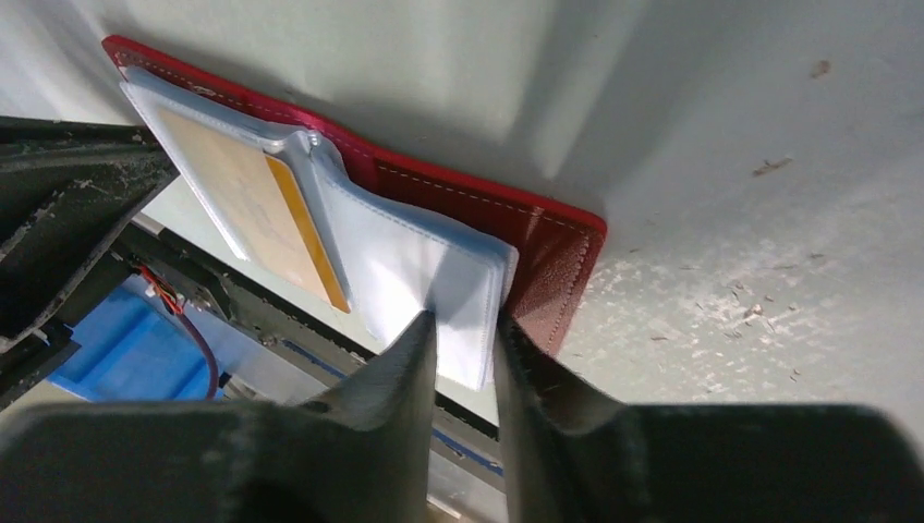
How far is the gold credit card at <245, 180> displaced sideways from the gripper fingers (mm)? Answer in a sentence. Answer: The side-to-side move that centers the gripper on the gold credit card at <245, 180> is 69 millimetres to the left.
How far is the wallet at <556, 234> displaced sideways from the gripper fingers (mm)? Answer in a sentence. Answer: The side-to-side move that centers the gripper on the wallet at <556, 234> is 22 millimetres to the right.
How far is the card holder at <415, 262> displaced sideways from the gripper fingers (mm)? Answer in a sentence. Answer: The side-to-side move that centers the gripper on the card holder at <415, 262> is 13 millimetres to the left.
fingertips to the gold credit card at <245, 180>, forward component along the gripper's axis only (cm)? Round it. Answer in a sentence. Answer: In the pointing direction, the distance still to close between the jaws and the gold credit card at <245, 180> is 3 centimetres.
